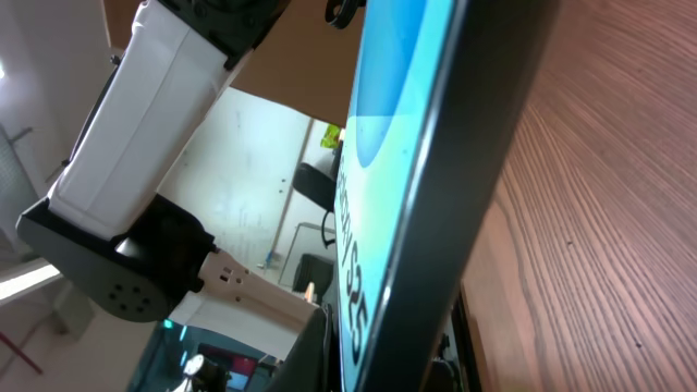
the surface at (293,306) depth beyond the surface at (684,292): 12.0 cm
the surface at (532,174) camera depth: 42.7 cm
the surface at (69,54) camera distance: 228.1 cm
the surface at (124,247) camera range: 28.0 cm
